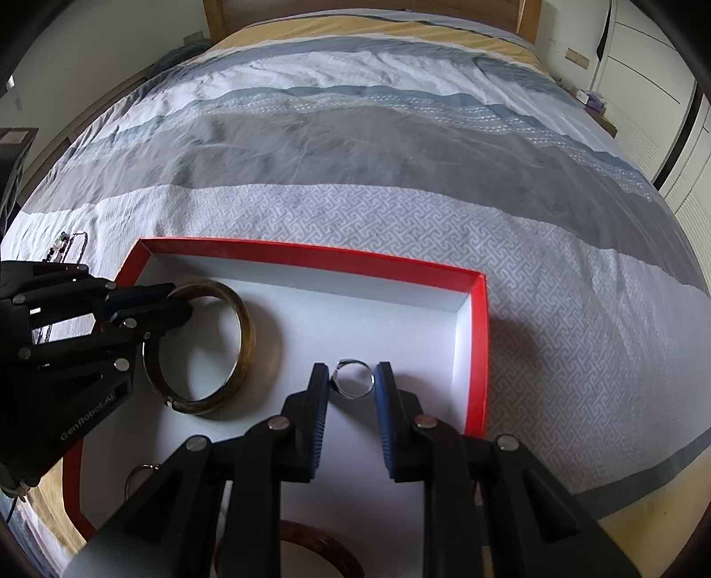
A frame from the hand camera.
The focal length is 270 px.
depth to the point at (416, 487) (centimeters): 10.0
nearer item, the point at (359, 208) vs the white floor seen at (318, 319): white floor seen at (318, 319)
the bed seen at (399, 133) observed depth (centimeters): 22.1
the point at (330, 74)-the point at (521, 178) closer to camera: point at (521, 178)
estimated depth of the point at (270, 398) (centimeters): 12.2
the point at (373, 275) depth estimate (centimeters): 12.4
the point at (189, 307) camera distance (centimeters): 14.1
